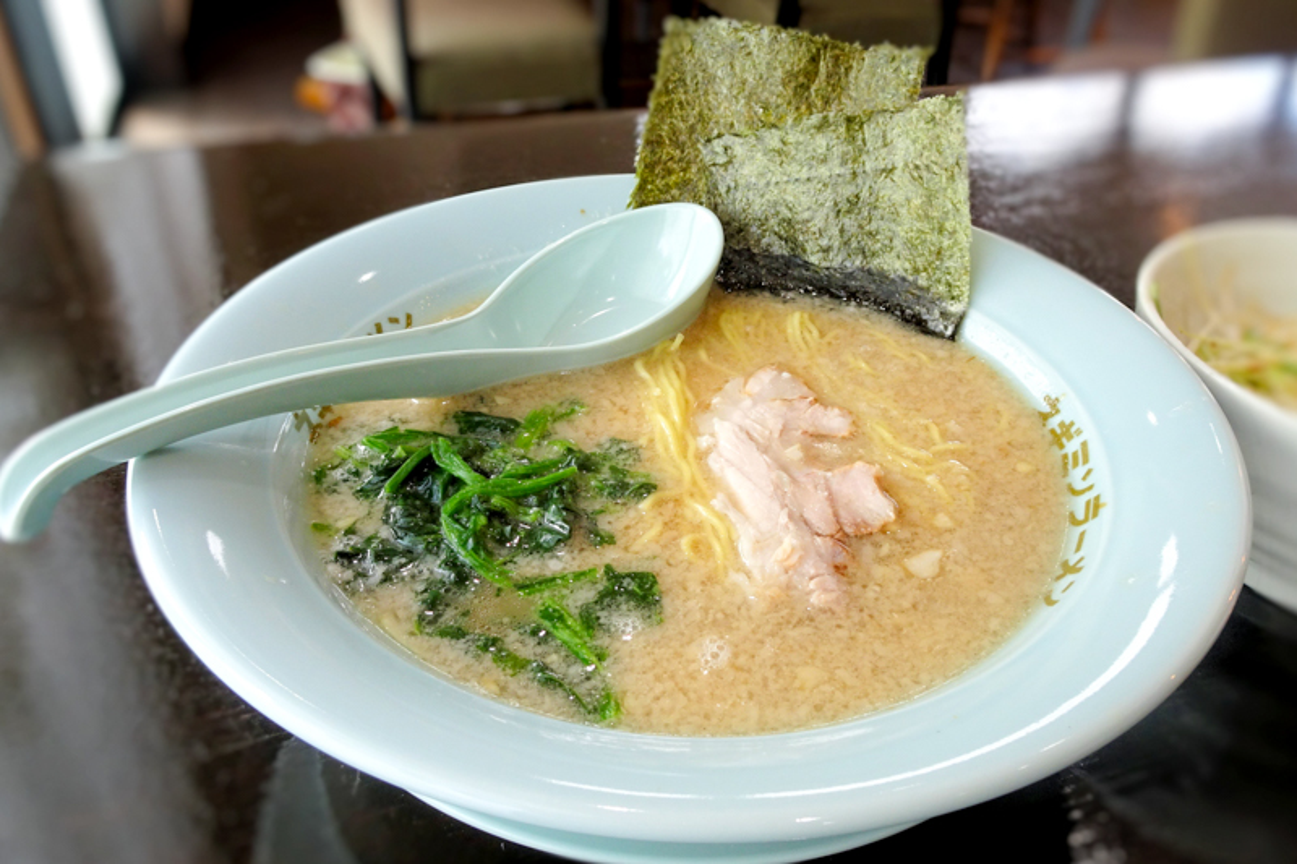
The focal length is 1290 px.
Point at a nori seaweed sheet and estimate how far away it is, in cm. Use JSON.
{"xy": [813, 167], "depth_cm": 34.6}
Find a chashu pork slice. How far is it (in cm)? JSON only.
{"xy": [788, 485], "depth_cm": 30.5}
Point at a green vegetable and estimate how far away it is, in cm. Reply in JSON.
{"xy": [495, 538], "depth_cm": 29.3}
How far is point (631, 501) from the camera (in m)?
0.308
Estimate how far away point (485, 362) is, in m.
0.310
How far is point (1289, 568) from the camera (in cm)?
27.8
